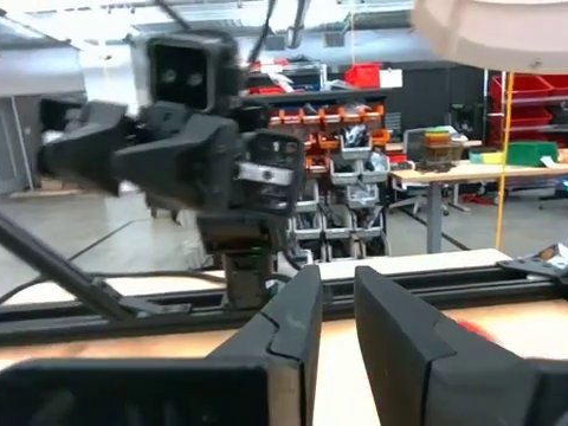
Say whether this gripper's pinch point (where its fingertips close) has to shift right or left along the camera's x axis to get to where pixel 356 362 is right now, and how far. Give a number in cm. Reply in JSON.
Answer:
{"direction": "right", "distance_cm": 5.1}

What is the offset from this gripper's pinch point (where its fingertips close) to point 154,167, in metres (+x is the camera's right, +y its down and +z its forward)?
(-0.087, -0.045, 0.109)

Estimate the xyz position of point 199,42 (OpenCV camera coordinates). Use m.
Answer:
(-0.055, -0.111, 0.250)

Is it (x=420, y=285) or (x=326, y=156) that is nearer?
(x=420, y=285)

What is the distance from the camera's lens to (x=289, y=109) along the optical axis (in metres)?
1.962

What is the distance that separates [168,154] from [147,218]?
453.7 centimetres

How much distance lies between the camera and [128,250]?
3387 mm

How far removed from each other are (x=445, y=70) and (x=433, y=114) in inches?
16.83

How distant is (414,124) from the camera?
368.0 cm

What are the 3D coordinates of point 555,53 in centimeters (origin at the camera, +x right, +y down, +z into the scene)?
(18.6, -10.9, 25.3)

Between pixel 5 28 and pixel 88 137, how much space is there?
572.7 centimetres

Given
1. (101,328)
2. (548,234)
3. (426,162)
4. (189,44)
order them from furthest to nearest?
(548,234) > (426,162) > (101,328) > (189,44)

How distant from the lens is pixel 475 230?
3.185m

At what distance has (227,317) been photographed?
414 millimetres

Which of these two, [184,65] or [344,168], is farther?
[344,168]

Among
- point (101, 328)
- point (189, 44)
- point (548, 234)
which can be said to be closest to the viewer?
point (189, 44)

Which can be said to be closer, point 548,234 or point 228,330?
point 228,330

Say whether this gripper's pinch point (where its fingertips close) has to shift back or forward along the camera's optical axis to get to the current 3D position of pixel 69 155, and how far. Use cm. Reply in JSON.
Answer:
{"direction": "forward", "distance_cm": 10.5}

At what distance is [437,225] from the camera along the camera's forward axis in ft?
7.635

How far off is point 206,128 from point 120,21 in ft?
16.945

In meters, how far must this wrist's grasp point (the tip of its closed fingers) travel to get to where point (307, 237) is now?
1.920

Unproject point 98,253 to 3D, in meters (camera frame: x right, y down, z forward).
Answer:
(-1.609, 0.356, 3.373)

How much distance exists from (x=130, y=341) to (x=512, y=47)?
434mm

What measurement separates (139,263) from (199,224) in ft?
9.507

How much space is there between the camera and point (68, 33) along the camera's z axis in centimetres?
453.1

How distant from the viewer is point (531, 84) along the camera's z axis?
340.6 centimetres

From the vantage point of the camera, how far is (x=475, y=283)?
449mm
